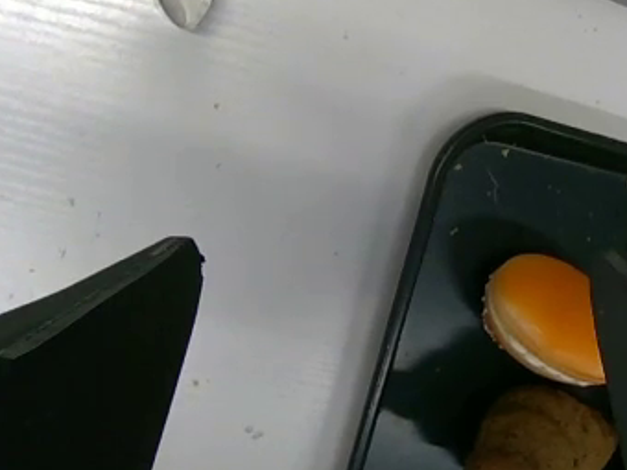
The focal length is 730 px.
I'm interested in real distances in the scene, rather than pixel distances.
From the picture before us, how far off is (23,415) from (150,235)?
0.225 meters

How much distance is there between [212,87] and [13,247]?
101 mm

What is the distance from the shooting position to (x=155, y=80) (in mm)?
300

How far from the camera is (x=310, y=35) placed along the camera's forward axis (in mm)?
306

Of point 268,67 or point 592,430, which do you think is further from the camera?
point 592,430

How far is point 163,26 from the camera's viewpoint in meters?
0.295

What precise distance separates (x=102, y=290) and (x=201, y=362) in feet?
0.722

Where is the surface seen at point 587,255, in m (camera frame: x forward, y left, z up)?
(0.358, -0.140, -0.011)

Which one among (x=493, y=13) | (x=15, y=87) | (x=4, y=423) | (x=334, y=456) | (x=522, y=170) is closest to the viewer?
(x=4, y=423)

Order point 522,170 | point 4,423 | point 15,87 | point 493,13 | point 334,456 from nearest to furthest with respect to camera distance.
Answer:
point 4,423 < point 15,87 < point 493,13 < point 522,170 < point 334,456

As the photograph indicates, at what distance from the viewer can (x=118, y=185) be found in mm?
309

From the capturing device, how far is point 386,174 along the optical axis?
1.078 feet

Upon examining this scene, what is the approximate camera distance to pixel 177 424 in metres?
0.342

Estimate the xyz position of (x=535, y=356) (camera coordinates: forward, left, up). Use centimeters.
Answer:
(31.5, -9.8, -5.4)

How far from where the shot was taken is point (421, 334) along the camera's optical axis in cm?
35.2

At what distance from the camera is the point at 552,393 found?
335 mm

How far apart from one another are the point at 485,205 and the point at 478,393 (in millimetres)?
98

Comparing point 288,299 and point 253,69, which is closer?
point 253,69

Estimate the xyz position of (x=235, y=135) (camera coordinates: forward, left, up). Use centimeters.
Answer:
(31.2, 3.2, 4.2)

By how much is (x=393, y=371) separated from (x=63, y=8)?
215mm

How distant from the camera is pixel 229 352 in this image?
1.108 ft

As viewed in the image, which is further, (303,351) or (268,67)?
(303,351)

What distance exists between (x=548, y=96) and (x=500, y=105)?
0.026 meters
